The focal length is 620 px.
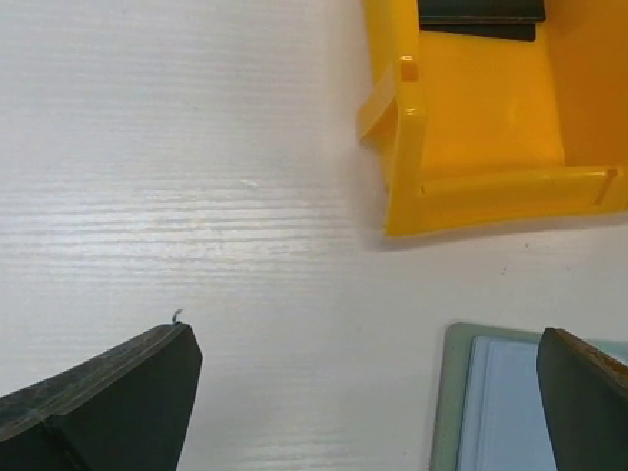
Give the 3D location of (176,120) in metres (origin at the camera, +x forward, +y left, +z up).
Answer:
(0.288, 0.060, 0.051)

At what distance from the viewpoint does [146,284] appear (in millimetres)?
278

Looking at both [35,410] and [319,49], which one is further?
[319,49]

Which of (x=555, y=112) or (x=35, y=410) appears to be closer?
(x=35, y=410)

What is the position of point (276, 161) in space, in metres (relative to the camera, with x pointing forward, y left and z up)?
(0.293, 0.016, 0.034)

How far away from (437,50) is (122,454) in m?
0.255

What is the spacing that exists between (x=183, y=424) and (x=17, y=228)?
0.545ft

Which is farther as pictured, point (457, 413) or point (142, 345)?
point (457, 413)

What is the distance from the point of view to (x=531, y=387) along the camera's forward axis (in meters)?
0.294

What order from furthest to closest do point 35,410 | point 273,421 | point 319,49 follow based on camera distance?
point 319,49 → point 273,421 → point 35,410

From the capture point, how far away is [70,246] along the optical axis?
0.904 ft

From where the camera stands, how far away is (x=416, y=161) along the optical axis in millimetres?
237

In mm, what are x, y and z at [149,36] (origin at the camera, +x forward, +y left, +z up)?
(292, 72, 88)

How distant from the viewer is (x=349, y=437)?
0.921 feet

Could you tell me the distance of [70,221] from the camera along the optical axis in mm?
277

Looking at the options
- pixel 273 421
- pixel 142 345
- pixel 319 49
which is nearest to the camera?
pixel 142 345

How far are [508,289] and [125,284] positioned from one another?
179mm

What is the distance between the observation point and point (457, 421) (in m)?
0.288

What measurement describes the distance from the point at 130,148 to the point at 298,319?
0.346 ft

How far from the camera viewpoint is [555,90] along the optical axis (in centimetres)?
31.1

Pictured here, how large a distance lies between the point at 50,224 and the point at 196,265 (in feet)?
0.203

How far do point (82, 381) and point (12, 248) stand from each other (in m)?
0.187

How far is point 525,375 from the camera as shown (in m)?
0.295
